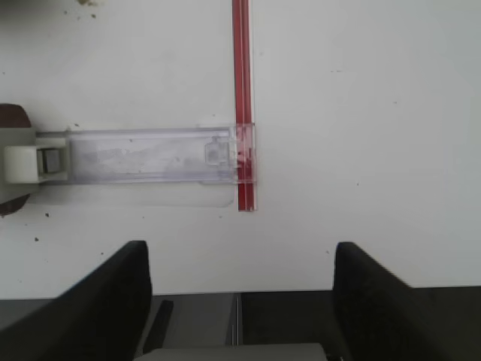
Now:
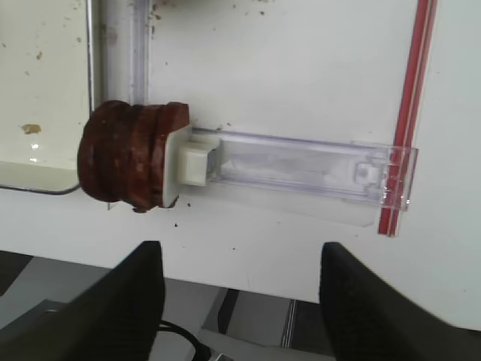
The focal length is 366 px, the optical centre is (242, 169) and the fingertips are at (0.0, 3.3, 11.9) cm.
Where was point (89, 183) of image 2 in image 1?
out of view
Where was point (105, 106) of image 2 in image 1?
out of view
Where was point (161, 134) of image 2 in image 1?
out of view
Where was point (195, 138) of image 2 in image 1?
[39, 141]
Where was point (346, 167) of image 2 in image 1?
[196, 150]
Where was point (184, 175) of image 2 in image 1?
[13, 174]
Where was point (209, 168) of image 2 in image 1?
[50, 167]
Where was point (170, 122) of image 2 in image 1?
out of view
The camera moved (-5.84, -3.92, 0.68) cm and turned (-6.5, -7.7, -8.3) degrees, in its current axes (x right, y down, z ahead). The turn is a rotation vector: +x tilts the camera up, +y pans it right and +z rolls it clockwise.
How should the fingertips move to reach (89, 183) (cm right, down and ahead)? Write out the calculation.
In image 1: out of view, so can't triangulate
Estimated depth: about 19.0 cm
Right of the camera = (x - centre x) * depth / focal length = (89 - 242) * 19.0 / 366 = -7.9 cm
Down from the camera = (y - centre y) * depth / focal length = (183 - 169) * 19.0 / 366 = 0.7 cm
From the fingertips = (right, down, depth) - fingertips = (-7.9, 0.7, 19.0) - (0.0, 3.3, 11.9) = (-7.9, -2.6, 7.1) cm
Between the fingers? no
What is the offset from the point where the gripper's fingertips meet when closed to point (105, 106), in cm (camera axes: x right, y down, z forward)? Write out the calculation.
In image 1: out of view, so can't triangulate
Estimated depth: about 20.0 cm
Right of the camera = (x - centre x) * depth / focal length = (105 - 242) * 20.0 / 366 = -7.5 cm
Down from the camera = (y - centre y) * depth / focal length = (106 - 169) * 20.0 / 366 = -3.4 cm
From the fingertips = (right, down, depth) - fingertips = (-7.5, -3.4, 20.0) - (0.0, 3.3, 11.9) = (-7.5, -6.7, 8.1) cm
Between the fingers? no
